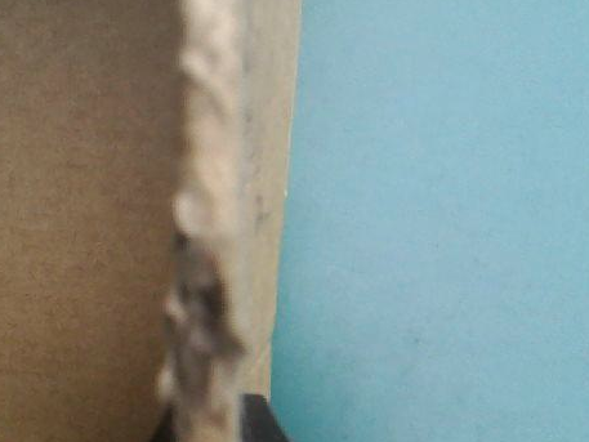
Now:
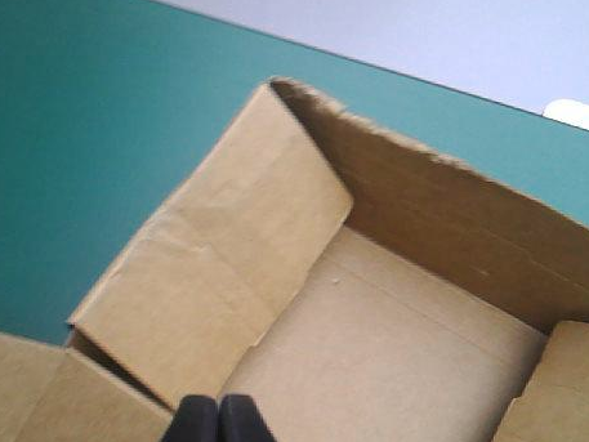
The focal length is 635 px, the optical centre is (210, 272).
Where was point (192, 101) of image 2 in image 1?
out of view
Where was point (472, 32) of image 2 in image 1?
out of view
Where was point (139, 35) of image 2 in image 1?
out of view
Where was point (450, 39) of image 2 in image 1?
out of view
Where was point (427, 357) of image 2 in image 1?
out of view
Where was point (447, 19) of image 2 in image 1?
out of view
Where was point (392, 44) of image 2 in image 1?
out of view
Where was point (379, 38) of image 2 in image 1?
out of view
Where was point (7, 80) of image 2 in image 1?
out of view
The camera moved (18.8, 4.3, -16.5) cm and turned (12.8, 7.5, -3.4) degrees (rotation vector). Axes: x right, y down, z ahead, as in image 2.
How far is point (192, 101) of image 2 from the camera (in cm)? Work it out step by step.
In image 1: out of view, so can't triangulate
Depth ≈ 49.9 cm
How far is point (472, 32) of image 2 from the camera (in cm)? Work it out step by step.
In image 1: out of view, so can't triangulate
Depth ≈ 53.3 cm
